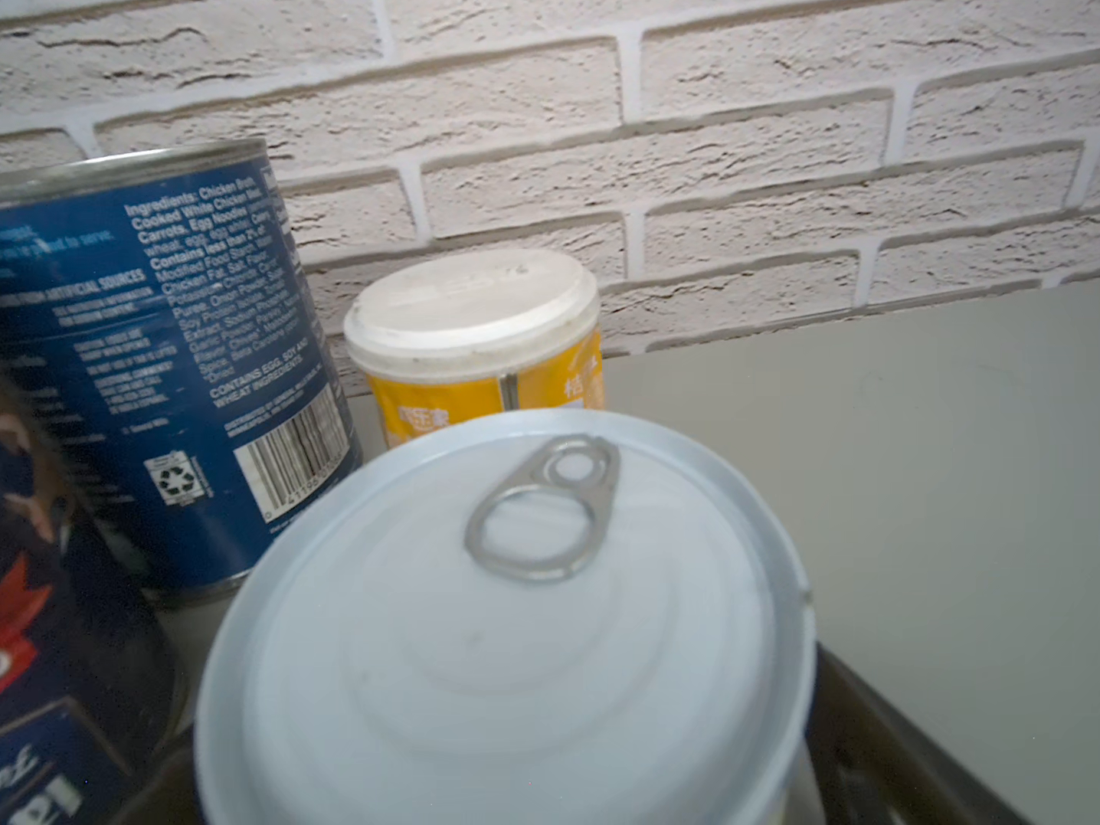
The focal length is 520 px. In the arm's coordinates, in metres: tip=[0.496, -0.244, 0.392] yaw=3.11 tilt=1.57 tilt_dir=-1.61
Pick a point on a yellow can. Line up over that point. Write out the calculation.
Yellow can: at (469, 335)
Spot straight below the gripper: (558, 770)
Offset right in the image ≈ -0.008 m
Offset up in the image ≈ 0.044 m
Image right, in the arm's axes = (cos(yaw), sin(yaw)) = (cos(3.11), sin(3.11)) = (-1.000, 0.032)
Image up, in the arm's axes = (-sin(yaw), cos(yaw)) = (-0.032, -1.000)
Move = offset right · image right + offset up · image up = -0.008 · (-1.000, 0.032) + 0.044 · (-0.032, -1.000) = (0.007, -0.044) m
Target = tip + move = (0.496, -0.244) + (0.007, -0.044) = (0.503, -0.288) m
Distance to move = √(0.007² + (-0.044)²) = 0.045 m
Already lined up (within 0.02 m)? 0.045 ≥ 0.02, so no
